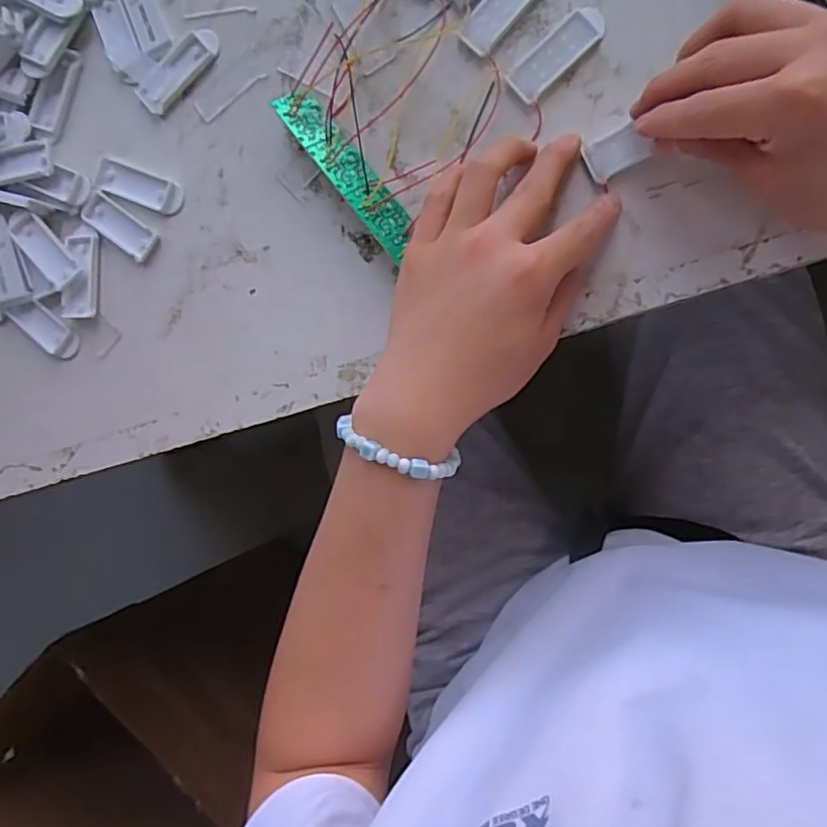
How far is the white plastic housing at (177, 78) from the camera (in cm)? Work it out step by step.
Edge pixels: (214, 32), (144, 106)
Physical size ≈ 6.1 cm
Size in the image = √((214 − 144)² + (106 − 32)²) = 102 px
Focal length ≈ 630 px
Distance = focal length × physical size ÷ size in the image = 630 × 6.1 ÷ 102 = 37.7 cm
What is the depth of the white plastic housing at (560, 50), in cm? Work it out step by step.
Edge pixels: (515, 92), (600, 12)
Physical size ≈ 6.3 cm
Size in the image = √((600 − 515)² + (92 − 12)²) = 117 px
Distance = focal length × physical size ÷ size in the image = 630 × 6.3 ÷ 117 = 33.9 cm
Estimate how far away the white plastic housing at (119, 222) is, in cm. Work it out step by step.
Edge pixels: (86, 202), (152, 253)
Physical size ≈ 5.1 cm
Size in the image = √((152 − 86)² + (253 − 202)²) = 83 px
Distance = focal length × physical size ÷ size in the image = 630 × 5.1 ÷ 83 = 38.7 cm
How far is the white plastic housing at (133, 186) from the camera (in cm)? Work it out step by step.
Edge pixels: (97, 170), (183, 204)
Physical size ≈ 5.6 cm
Size in the image = √((183 − 97)² + (204 − 170)²) = 92 px
Distance = focal length × physical size ÷ size in the image = 630 × 5.6 ÷ 92 = 38.3 cm
